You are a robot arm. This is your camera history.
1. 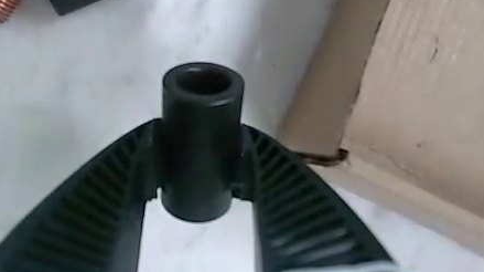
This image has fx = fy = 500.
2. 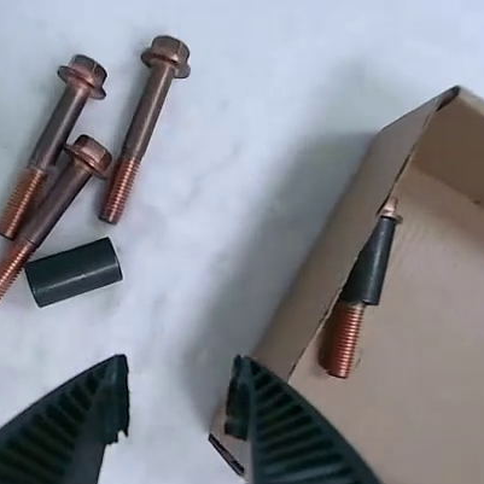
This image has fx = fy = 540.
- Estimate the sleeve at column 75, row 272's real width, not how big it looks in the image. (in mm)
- Roughly 18 mm
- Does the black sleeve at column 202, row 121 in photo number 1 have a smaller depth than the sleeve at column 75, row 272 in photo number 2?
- Yes
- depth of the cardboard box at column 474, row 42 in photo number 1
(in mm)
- Roughly 188 mm
